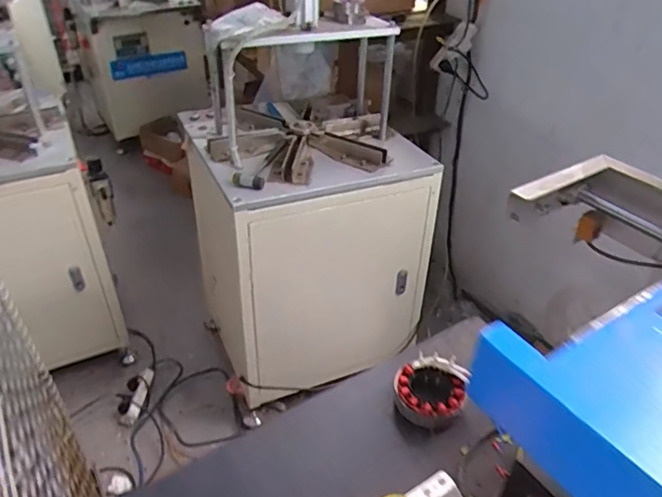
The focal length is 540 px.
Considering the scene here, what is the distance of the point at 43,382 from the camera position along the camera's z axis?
3.687 ft

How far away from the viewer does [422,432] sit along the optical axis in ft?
2.168

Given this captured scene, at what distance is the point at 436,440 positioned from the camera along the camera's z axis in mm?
656

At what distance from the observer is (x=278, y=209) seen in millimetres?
1207

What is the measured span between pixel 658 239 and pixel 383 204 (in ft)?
2.607

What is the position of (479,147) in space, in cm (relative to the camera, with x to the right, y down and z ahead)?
(50.8, -34.5, 185.6)

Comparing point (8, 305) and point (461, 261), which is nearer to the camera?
point (8, 305)

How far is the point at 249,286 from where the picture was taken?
1.324 meters

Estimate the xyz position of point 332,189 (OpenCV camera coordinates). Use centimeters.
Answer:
(0.5, -13.5, 123.7)

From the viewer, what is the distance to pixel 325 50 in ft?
5.317

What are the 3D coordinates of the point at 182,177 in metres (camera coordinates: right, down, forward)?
(-0.749, -0.360, 2.736)

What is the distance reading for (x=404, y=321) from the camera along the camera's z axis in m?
1.544

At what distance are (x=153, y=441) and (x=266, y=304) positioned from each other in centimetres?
52.6

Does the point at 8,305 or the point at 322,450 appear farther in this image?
the point at 8,305

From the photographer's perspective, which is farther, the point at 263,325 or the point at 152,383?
the point at 152,383

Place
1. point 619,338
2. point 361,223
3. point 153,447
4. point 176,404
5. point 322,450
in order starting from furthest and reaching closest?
point 176,404 → point 153,447 → point 361,223 → point 322,450 → point 619,338

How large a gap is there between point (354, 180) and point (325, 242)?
0.175 metres

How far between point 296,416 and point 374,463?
0.108 meters

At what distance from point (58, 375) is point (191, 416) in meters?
0.446

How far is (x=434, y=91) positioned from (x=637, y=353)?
1.649 metres

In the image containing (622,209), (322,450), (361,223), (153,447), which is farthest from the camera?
(153,447)

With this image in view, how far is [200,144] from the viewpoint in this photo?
141.4cm

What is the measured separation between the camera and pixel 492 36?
1.660 m
